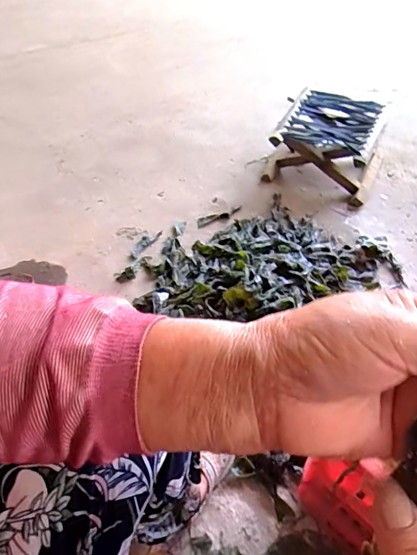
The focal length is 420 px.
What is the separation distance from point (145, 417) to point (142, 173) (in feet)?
3.259

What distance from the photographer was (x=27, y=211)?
42.60 inches

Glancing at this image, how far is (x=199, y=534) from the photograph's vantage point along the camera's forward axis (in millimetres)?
571

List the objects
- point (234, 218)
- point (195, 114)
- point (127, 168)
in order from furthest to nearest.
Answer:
point (195, 114)
point (127, 168)
point (234, 218)

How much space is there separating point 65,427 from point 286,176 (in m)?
1.010

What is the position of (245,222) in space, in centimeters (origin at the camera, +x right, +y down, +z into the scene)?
(8.3, -12.4, 94.1)

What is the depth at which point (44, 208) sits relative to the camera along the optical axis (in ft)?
3.586

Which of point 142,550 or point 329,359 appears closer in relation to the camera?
point 329,359

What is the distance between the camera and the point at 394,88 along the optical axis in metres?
1.437

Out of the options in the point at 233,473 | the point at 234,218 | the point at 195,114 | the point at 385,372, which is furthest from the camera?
the point at 195,114

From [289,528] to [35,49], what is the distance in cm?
171.4

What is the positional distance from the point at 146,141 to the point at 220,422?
1.137 metres

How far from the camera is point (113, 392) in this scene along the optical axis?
0.603 ft

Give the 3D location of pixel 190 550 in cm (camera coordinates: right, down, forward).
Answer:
(-2.5, 36.6, 55.7)

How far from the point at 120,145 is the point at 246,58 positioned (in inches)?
24.55

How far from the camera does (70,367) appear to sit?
18.6 cm

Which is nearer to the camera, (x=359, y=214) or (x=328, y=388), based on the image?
(x=328, y=388)

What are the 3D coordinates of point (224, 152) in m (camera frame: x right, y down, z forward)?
(0.044, -0.346, 1.154)

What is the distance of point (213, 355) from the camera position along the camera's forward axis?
0.179 m

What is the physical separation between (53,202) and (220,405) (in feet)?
3.374

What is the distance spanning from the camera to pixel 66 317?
0.197 meters

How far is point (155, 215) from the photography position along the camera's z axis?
0.996m

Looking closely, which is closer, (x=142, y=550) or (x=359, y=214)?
(x=142, y=550)
